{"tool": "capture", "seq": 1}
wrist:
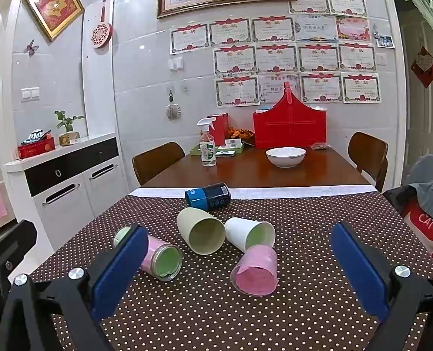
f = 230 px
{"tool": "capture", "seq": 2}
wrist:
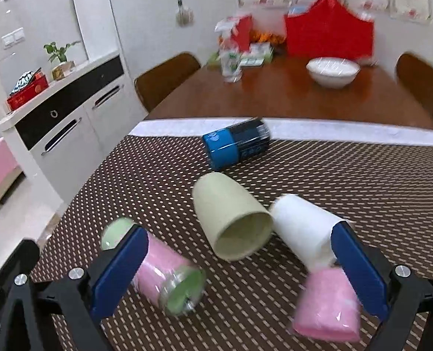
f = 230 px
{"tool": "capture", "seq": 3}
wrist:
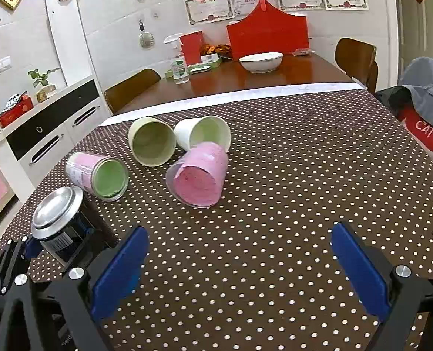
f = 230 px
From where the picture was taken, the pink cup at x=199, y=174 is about 0.263 meters away.
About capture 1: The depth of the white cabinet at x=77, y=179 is 1.309 meters.
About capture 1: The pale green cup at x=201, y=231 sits 0.476 meters from the camera.
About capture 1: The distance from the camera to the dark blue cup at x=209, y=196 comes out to 0.600 meters.
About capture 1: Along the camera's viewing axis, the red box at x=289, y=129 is 1.210 meters out.
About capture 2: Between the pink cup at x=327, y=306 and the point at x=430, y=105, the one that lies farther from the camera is the point at x=430, y=105.
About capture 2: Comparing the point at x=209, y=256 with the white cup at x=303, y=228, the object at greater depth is the point at x=209, y=256.
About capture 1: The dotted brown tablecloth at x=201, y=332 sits 0.266 meters from the camera.
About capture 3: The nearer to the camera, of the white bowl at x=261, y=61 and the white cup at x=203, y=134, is the white cup.
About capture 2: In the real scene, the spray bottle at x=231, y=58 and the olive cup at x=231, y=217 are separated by 0.643 meters, point to point.
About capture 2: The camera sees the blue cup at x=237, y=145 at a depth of 0.385 meters.
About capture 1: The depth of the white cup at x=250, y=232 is 0.420 meters.
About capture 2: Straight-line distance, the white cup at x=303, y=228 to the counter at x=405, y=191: 0.228 meters.
